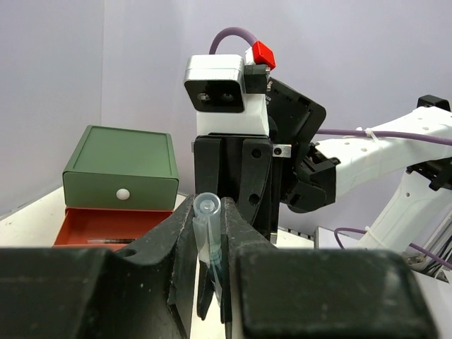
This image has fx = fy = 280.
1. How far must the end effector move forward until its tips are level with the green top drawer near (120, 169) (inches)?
8.5 inches
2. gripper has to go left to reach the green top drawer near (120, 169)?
Yep
